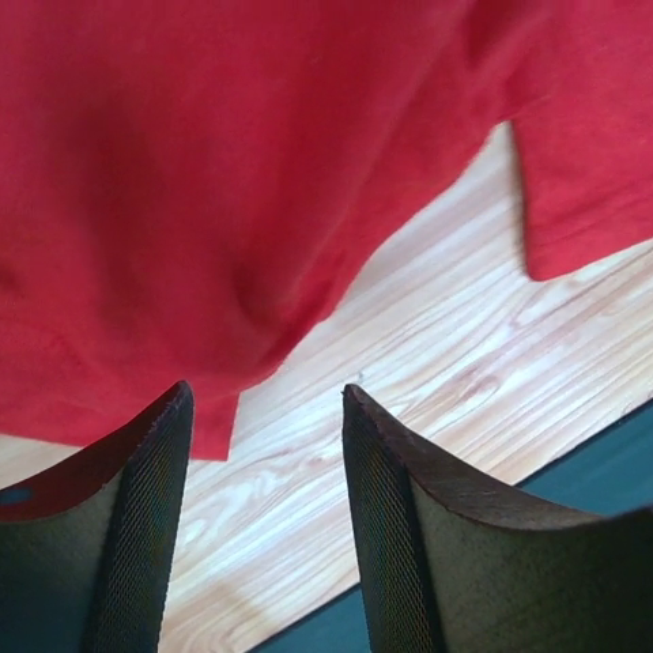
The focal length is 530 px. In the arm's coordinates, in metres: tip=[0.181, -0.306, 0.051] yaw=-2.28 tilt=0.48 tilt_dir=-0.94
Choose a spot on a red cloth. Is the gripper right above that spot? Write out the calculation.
Red cloth: pixel (51, 285)
Spot straight below the gripper: (258, 365)
Error right in the image ≈ -0.059 m
Error up in the image ≈ 0.031 m
Image right, in the arm's axes = (cos(yaw), sin(yaw)) = (cos(-2.28), sin(-2.28)) = (-0.651, -0.759)
Image up, in the arm's axes = (-sin(yaw), cos(yaw)) = (0.759, -0.651)
Move = error right · image right + error up · image up = -0.059 · (-0.651, -0.759) + 0.031 · (0.759, -0.651) = (0.062, 0.025) m
Goal = tip + move = (0.181, -0.306) + (0.062, 0.025) = (0.243, -0.281) m
Distance to move = √(0.062² + 0.025²) = 0.067 m
Lined up (within 0.02 m)? 0.067 ≥ 0.02, so no
